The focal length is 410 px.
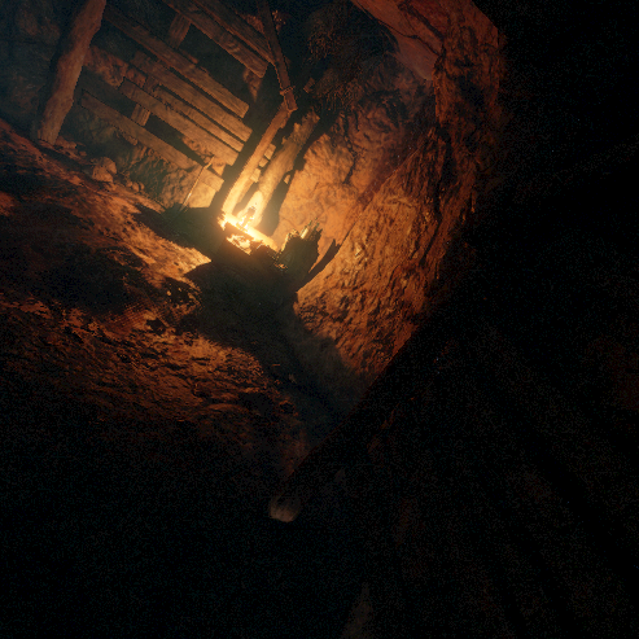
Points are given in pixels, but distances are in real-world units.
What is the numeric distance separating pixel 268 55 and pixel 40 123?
12.5 ft

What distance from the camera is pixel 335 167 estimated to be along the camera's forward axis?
26.8 ft

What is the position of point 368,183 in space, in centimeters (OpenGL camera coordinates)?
(96, 261, -795)

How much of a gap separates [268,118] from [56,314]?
5252 millimetres

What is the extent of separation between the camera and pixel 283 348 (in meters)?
6.10

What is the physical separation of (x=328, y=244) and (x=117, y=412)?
6.07m

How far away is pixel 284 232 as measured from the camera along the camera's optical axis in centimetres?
908

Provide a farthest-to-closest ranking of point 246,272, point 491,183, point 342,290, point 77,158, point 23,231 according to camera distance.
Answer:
point 77,158 → point 246,272 → point 342,290 → point 23,231 → point 491,183

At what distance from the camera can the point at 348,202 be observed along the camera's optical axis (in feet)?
27.3

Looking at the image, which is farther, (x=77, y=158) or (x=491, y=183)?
(x=77, y=158)

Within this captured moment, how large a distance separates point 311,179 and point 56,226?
4.63 meters

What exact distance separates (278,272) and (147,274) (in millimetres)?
2259

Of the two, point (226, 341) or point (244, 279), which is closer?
point (226, 341)

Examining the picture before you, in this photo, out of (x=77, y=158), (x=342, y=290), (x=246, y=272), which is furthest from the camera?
(x=77, y=158)

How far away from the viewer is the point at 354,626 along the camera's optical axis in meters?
2.90

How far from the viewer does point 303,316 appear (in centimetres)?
625

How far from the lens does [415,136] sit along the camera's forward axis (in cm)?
721

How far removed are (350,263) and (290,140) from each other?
111 inches

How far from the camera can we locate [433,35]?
5606 millimetres

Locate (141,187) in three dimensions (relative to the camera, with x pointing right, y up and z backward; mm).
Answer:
(-3264, 2458, -7979)

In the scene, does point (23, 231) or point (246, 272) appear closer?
point (23, 231)

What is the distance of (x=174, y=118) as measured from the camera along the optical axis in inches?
290

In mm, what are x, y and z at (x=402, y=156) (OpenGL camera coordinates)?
(1487, 2904, -7366)
